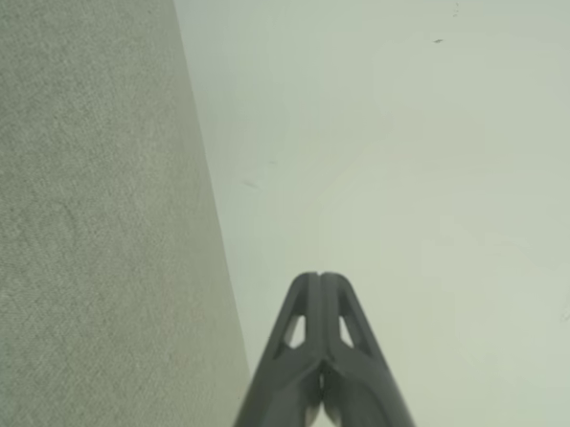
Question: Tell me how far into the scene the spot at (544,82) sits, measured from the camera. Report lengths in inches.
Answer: Looks like 22.3 in.

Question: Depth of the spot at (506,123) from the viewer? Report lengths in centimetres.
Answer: The spot at (506,123) sits about 59.3 cm away.

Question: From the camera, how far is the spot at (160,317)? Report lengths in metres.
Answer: Approximately 0.306 m.

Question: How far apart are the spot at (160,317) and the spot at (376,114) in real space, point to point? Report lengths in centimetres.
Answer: The distance is about 41.2 cm.

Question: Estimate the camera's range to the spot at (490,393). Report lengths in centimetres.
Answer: Somewhere near 72.6 cm.

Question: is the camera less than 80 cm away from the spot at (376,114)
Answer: Yes.

